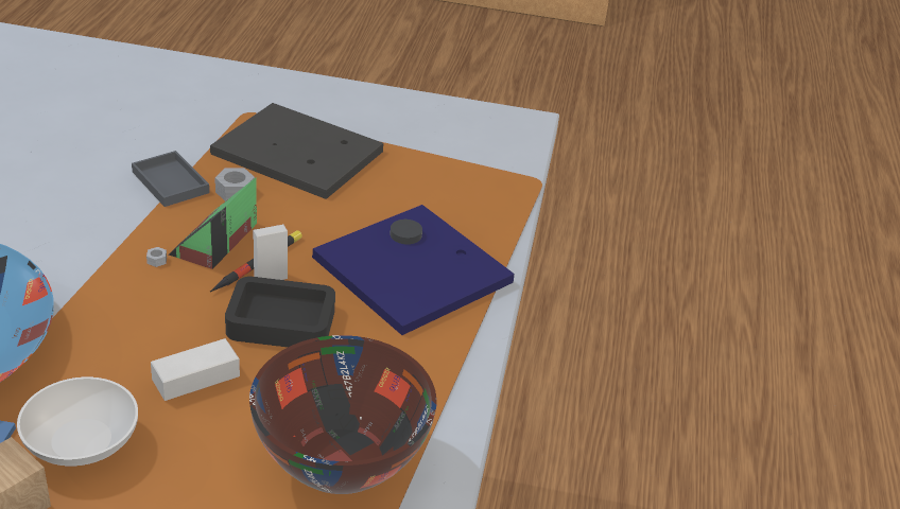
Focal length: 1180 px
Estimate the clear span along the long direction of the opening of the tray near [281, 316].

Approximately 6.8 cm.

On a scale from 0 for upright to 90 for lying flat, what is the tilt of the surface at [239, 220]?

Approximately 0 degrees.

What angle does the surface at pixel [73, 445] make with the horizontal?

Approximately 0 degrees.

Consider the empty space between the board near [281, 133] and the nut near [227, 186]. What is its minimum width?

Approximately 2.2 cm.

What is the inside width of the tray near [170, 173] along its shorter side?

Approximately 4.2 cm.

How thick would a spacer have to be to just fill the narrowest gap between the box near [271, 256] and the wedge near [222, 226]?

Approximately 3.8 cm.

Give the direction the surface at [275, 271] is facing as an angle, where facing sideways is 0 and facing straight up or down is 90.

Approximately 0 degrees.

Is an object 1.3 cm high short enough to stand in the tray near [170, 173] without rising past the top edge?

No.

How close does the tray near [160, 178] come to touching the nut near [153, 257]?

Approximately 7.4 cm.

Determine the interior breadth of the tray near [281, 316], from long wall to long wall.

Approximately 4.7 cm.

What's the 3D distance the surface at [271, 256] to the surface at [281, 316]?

Approximately 6.0 cm.

